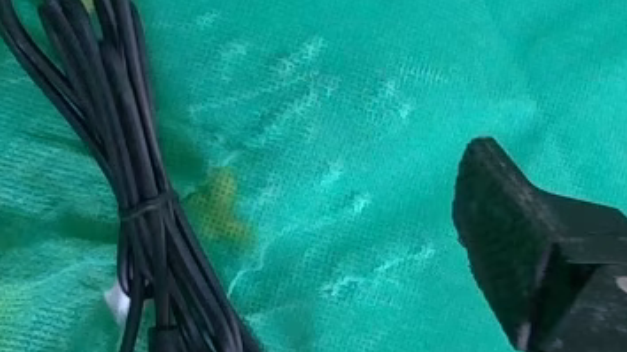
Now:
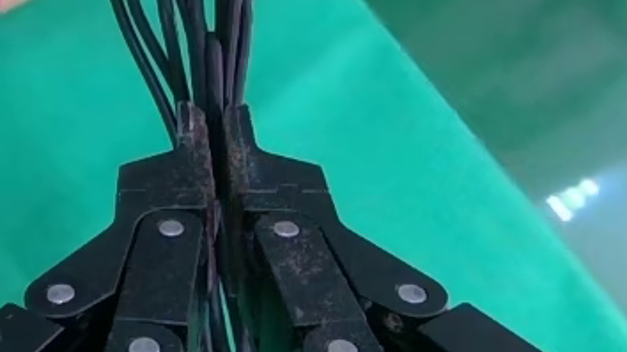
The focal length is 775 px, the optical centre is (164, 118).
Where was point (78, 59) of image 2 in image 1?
out of view
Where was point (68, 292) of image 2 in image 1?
on the gripper
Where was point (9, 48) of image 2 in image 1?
out of view
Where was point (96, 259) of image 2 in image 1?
on the gripper
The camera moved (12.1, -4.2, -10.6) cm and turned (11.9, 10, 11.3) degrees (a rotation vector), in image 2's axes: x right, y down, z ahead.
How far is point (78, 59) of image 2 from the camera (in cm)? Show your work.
In image 1: out of view, so can't triangulate
Estimated depth ≈ 36.9 cm
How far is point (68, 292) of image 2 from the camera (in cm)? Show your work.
In image 1: it moves with the camera, so can't triangulate
Estimated depth ≈ 10.2 cm
